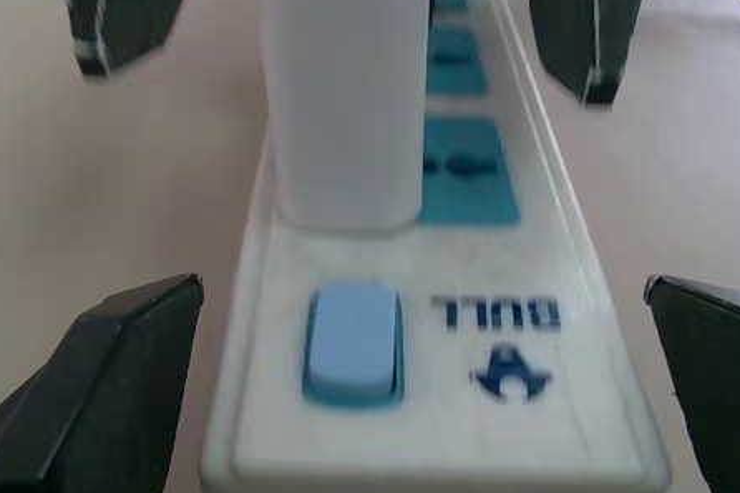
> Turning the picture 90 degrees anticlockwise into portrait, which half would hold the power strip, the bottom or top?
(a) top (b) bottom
a
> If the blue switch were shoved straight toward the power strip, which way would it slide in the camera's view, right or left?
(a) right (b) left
a
